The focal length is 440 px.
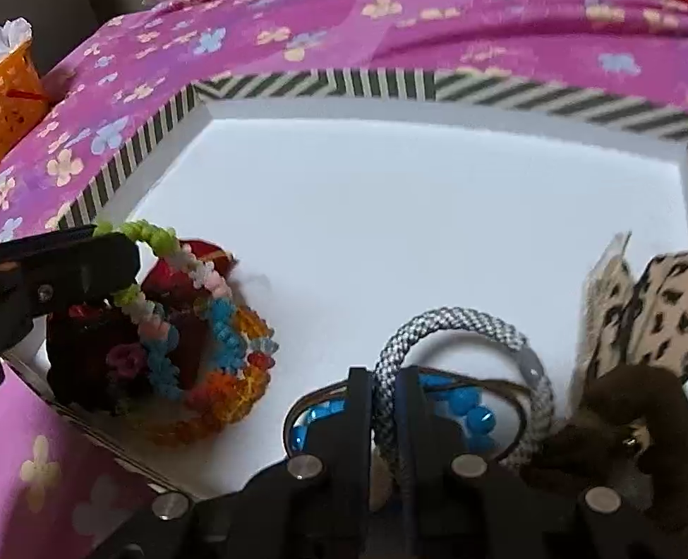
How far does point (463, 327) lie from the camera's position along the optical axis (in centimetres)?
14.0

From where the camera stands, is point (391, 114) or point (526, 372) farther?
point (391, 114)

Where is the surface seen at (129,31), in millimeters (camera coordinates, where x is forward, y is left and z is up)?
(613, 394, 438)

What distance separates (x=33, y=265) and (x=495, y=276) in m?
0.17

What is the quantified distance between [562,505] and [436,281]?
11.6cm

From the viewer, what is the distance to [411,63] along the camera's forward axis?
29.3cm

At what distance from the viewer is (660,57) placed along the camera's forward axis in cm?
25.1

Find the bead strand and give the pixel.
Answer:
[198, 274]

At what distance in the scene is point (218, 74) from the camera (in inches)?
14.83

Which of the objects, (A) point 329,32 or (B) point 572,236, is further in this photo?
(A) point 329,32

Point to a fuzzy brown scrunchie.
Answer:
[622, 435]

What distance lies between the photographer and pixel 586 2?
0.942 ft

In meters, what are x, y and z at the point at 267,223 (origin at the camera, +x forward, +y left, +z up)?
(0.220, 0.040, 0.029)

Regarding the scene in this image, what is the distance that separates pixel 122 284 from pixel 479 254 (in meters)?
0.14

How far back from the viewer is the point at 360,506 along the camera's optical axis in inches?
2.93

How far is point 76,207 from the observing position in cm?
22.4

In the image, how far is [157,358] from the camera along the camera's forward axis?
0.524ft

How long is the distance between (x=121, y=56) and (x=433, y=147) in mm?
568

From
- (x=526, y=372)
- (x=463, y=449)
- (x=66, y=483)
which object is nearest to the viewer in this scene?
(x=463, y=449)
